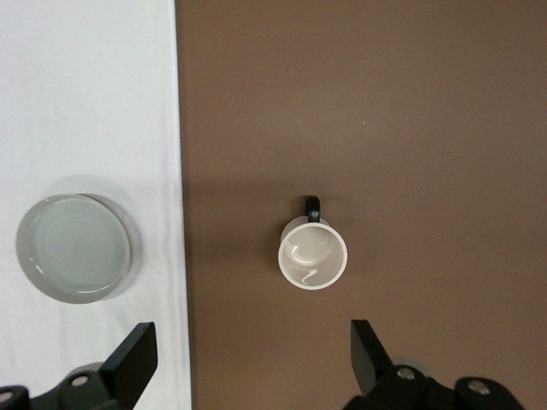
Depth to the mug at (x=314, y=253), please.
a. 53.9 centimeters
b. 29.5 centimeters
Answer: a.
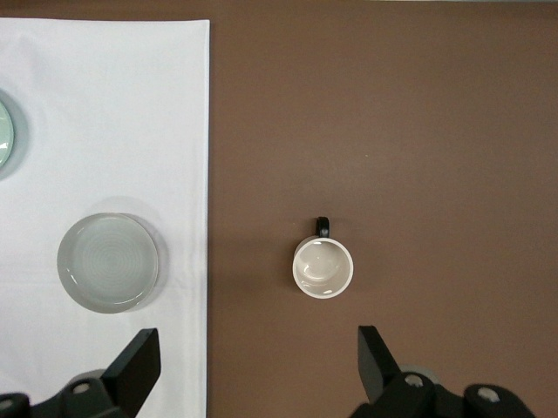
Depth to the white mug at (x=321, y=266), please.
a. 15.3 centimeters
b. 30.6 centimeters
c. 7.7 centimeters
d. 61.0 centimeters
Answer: d.
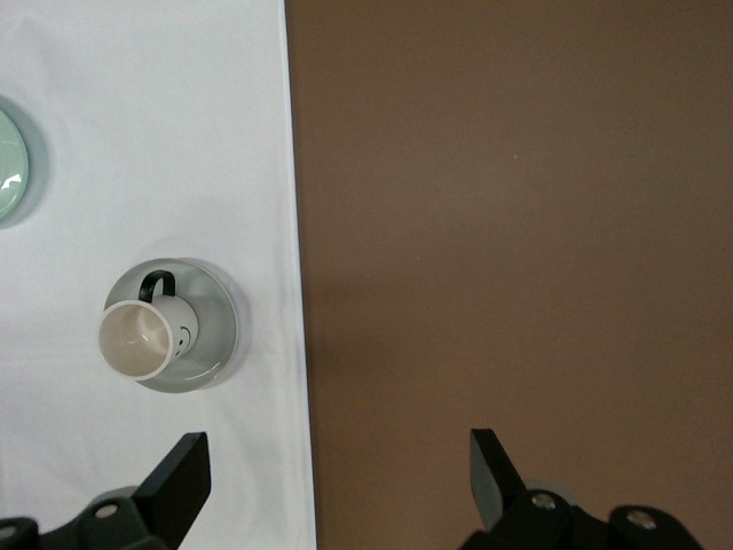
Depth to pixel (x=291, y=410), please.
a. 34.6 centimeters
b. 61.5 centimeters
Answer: b.
